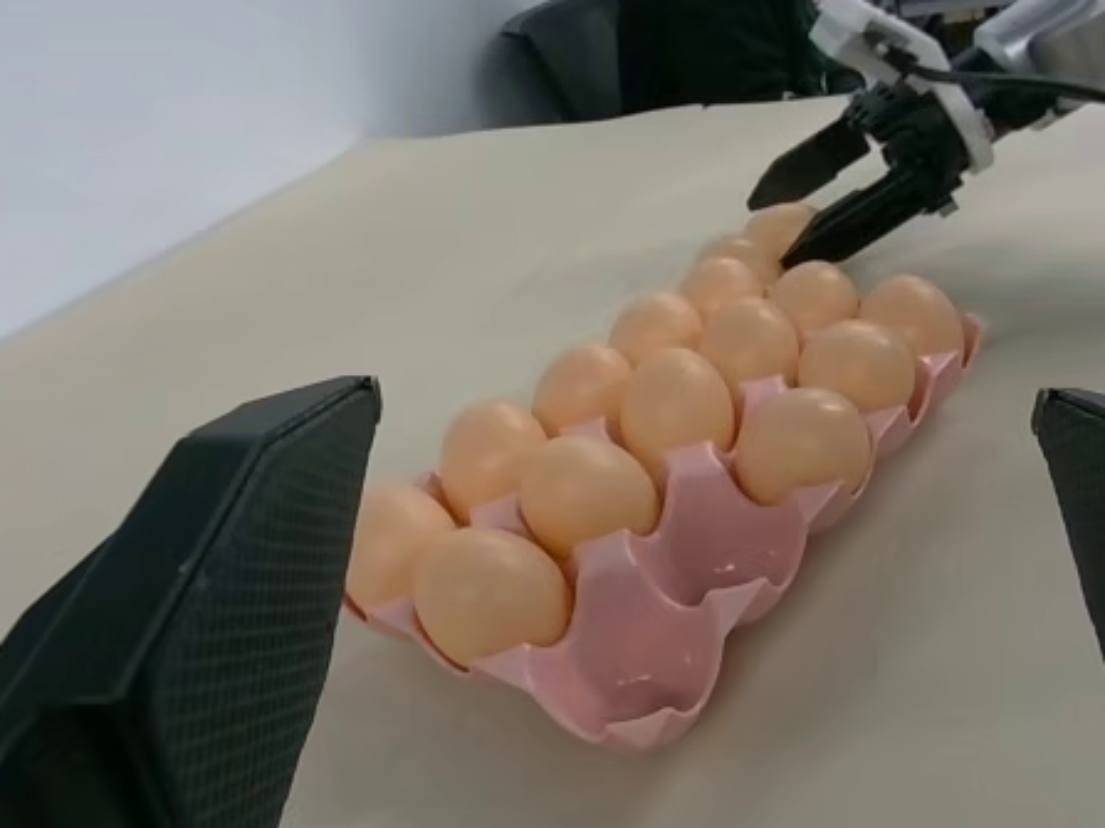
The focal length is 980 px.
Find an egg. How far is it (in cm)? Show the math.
Position in the image: (488, 589)
Edges: (415, 609), (559, 572)
Span in pixels = √((559 - 415)² + (609 - 572)²) = 149 px
Real span ≈ 3.8 cm
Distance = focal length × real span / span in pixels = 980 × 3.8 / 149 = 25.0 cm
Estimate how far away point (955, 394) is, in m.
0.37
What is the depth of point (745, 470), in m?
0.28
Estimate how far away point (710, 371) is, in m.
0.31
